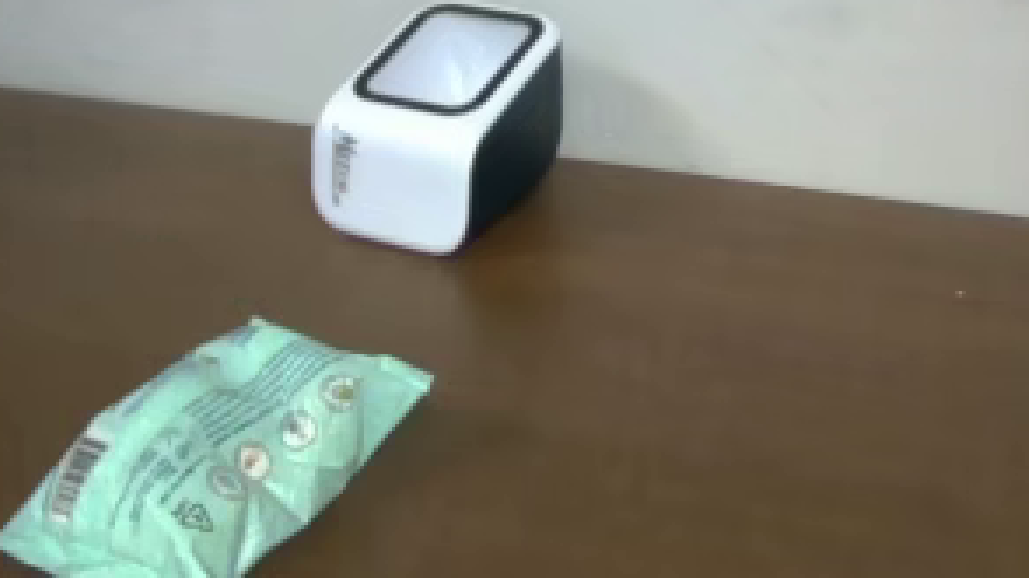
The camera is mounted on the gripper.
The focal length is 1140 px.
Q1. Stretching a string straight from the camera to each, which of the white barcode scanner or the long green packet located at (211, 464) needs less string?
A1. the long green packet

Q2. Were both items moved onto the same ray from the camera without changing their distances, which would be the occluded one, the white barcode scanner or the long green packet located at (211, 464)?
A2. the white barcode scanner

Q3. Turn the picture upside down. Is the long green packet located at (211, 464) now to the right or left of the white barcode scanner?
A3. right

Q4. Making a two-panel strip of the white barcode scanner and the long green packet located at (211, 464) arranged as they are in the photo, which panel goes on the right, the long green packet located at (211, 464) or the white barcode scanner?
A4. the white barcode scanner

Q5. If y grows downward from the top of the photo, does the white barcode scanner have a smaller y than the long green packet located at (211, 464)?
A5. yes

